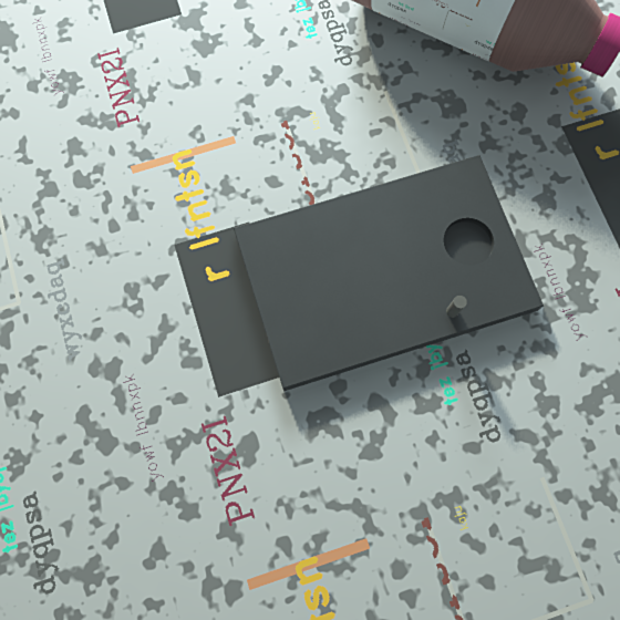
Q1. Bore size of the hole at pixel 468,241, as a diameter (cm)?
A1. 3 cm

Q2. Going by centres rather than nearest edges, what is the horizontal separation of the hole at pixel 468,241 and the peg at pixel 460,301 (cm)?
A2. 4 cm

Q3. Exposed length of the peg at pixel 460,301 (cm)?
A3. 2 cm

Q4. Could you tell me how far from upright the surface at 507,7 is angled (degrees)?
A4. 45 degrees

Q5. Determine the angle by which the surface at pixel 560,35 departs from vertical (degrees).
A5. 31 degrees

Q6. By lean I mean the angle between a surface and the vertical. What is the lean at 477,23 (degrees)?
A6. 20 degrees

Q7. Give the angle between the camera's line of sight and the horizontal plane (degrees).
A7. 75 degrees

